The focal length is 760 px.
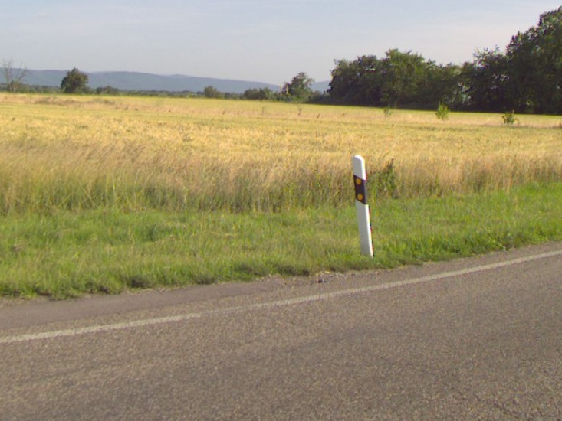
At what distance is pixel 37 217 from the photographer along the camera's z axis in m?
10.8

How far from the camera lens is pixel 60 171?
12245mm

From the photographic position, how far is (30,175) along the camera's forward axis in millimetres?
11625

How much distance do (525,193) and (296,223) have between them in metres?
5.16

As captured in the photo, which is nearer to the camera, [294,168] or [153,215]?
[153,215]

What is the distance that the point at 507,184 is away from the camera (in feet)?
49.0

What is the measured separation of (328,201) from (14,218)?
4.95 metres

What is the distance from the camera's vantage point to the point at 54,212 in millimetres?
11118

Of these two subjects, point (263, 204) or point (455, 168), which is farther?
point (455, 168)

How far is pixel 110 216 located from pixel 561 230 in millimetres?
5872

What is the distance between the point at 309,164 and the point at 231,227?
441cm

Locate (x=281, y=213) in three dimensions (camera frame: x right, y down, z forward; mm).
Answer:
(-2, 40, 11286)

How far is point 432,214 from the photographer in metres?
10.7

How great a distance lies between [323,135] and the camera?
25696 millimetres

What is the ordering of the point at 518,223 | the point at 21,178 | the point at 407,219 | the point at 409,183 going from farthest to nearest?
the point at 409,183
the point at 21,178
the point at 407,219
the point at 518,223

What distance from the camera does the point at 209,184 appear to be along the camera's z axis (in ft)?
40.8

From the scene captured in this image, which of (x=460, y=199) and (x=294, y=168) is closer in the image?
(x=460, y=199)

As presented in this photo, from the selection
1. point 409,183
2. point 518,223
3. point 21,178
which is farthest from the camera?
point 409,183

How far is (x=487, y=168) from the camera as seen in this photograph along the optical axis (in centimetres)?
1495

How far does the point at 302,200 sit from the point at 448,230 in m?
3.83

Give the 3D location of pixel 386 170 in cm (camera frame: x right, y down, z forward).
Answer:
(184, -70, 1364)

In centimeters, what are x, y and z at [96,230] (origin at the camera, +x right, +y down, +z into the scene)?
(-231, 23, 947)

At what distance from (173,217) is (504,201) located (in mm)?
5215
